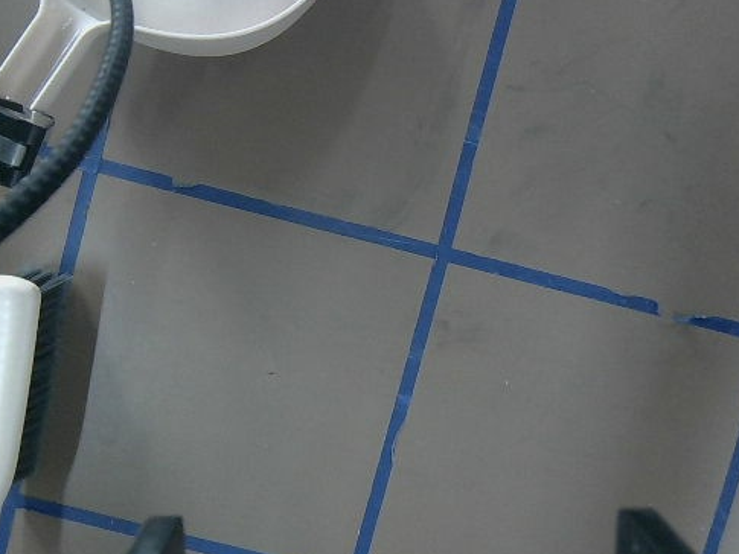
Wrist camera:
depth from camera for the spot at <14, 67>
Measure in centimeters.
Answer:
36.5 centimeters
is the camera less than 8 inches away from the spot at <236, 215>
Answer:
no
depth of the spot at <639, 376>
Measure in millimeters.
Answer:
500 millimeters
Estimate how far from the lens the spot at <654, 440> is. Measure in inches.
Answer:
19.8 inches
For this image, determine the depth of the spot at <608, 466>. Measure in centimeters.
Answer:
50.3 centimeters
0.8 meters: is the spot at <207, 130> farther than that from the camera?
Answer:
no
